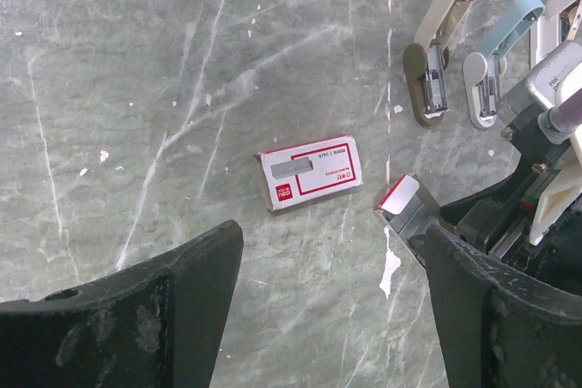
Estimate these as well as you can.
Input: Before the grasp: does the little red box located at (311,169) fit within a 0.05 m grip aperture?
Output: Yes
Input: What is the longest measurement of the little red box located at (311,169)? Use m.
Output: Approximately 0.070 m
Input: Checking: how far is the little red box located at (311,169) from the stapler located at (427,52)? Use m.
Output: Approximately 0.128 m
